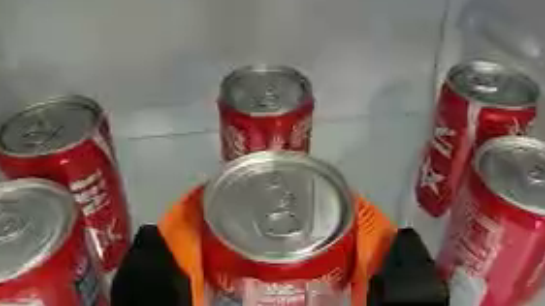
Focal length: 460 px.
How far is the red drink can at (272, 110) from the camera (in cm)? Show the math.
Physical size ≈ 5.3 cm
Edge pixels: (220, 114), (313, 107)
Size in the image = √((313 - 220)² + (114 - 107)²) = 93 px
Depth = focal length · physical size / size in the image = 460 · 5.3 / 93 = 26.2 cm
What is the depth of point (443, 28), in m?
0.412
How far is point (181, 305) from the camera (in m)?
0.129
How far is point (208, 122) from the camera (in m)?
0.434
